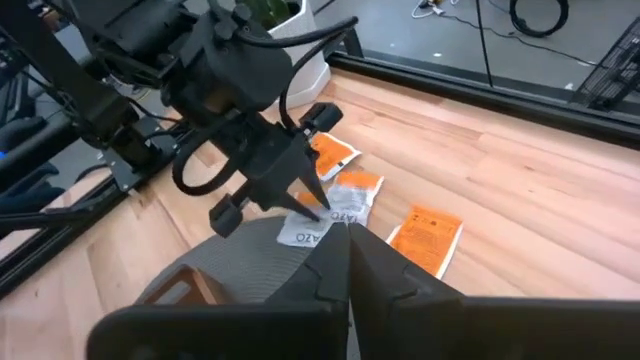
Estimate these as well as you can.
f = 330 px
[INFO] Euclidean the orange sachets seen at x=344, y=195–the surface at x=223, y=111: 18.2 centimetres
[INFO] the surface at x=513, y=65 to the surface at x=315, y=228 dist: 174.0 centimetres
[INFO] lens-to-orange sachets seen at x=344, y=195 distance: 39.5 centimetres
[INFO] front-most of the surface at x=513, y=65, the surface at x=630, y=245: The surface at x=630, y=245
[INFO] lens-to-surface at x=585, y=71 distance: 144.8 centimetres
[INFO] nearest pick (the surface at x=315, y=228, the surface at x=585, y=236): The surface at x=585, y=236
